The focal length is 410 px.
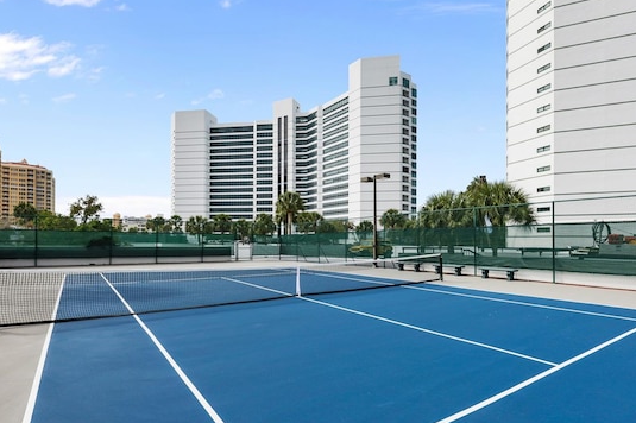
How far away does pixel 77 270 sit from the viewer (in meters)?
24.7

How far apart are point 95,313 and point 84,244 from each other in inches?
809

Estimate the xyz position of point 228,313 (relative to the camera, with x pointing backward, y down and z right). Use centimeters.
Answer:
(-1086, 273, -239)

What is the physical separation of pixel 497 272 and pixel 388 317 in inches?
484

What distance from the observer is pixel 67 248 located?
28.0 m

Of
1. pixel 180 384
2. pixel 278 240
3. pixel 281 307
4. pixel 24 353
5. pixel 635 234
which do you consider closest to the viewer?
pixel 180 384

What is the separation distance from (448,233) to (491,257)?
9.47 ft

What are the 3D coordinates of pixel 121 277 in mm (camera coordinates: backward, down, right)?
(-20076, 3282, -9697)

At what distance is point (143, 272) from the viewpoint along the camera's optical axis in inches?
875

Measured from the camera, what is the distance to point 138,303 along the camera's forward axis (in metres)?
12.4

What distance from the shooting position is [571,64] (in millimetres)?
58239

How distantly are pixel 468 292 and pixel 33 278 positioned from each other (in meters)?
19.4

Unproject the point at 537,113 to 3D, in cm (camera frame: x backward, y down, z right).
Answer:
(-6260, -1489, 3355)

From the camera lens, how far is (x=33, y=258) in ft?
87.1

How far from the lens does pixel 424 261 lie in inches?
925

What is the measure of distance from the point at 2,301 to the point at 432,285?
49.7 feet

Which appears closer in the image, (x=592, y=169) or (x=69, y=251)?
(x=69, y=251)

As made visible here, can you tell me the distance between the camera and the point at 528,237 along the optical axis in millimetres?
18779

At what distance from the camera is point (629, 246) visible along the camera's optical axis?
50.7 feet

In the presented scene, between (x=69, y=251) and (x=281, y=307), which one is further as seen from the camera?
(x=69, y=251)

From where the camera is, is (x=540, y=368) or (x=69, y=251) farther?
(x=69, y=251)

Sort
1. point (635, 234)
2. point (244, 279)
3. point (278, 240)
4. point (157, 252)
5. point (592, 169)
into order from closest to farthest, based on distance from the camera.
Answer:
1. point (635, 234)
2. point (244, 279)
3. point (157, 252)
4. point (278, 240)
5. point (592, 169)

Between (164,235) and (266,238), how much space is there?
1067 centimetres
